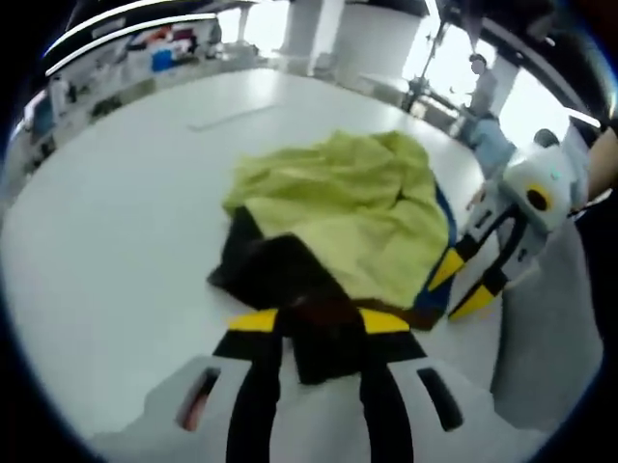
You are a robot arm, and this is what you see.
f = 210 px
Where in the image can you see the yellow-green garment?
(338, 207)
